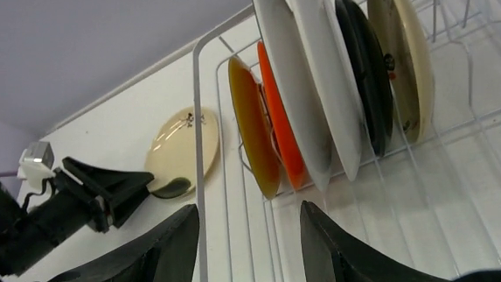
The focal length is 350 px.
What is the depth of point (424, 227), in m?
0.307
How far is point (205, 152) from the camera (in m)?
0.501
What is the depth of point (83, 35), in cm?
64.2
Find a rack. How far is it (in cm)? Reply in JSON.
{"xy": [447, 204], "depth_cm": 30.3}
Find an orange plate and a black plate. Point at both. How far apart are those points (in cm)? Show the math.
Orange plate: pixel (245, 88), depth: about 29.8 cm
Black plate: pixel (359, 36), depth: about 25.1 cm
Gap across the image: about 9.0 cm
Depth gap = 29.8 - 25.1 = 4.7 cm
Distance = sqrt(gap across the image^2 + depth gap^2) = sqrt(9.0^2 + 4.7^2) = 10.2 cm
